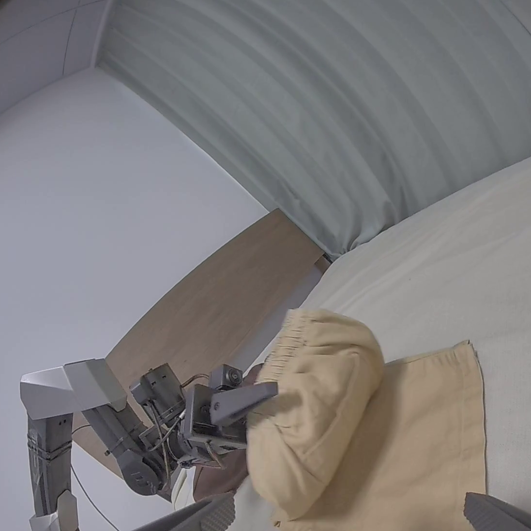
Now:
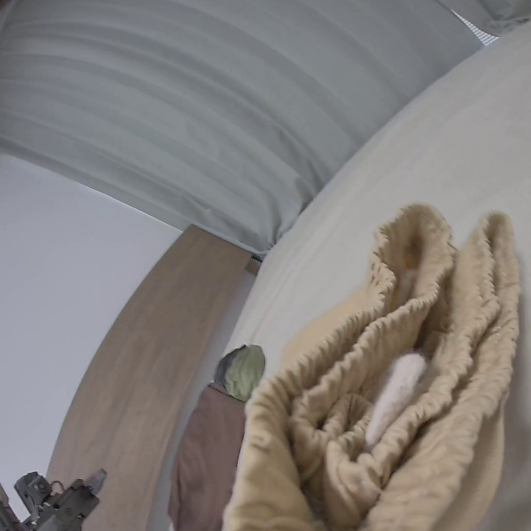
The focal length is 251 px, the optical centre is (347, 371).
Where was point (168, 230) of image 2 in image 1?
[256, 207]
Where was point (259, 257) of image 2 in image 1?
[330, 258]
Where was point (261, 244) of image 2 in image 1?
[335, 247]
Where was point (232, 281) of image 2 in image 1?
[299, 272]
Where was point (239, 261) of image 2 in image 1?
[311, 255]
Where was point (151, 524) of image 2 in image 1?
hidden
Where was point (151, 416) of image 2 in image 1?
[195, 368]
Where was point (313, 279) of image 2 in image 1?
[378, 317]
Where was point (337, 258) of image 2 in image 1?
[402, 309]
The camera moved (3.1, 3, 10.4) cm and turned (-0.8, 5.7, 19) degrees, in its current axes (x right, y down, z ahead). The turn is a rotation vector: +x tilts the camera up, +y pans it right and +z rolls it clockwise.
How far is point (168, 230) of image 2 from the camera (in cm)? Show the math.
Match in image 1: (256, 207)
Lens distortion: too large to triangulate
Estimated depth ≈ 106.8 cm
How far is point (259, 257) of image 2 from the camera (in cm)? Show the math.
Match in image 1: (330, 258)
Lens distortion: too large to triangulate
Estimated depth ≈ 129.2 cm
